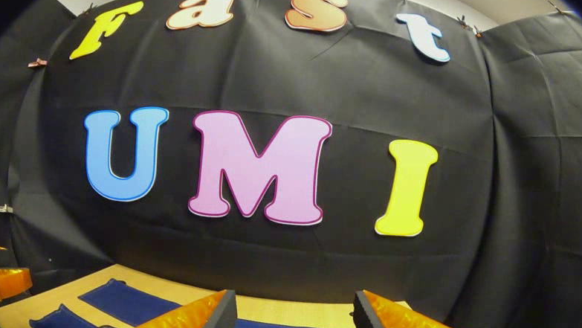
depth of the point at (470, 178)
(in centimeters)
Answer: 62.3 cm
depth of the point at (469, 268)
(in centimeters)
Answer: 61.7 cm
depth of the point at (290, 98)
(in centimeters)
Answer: 59.1 cm
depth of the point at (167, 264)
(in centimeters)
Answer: 59.2 cm
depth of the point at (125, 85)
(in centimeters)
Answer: 56.0 cm
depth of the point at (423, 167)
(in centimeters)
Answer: 60.3 cm
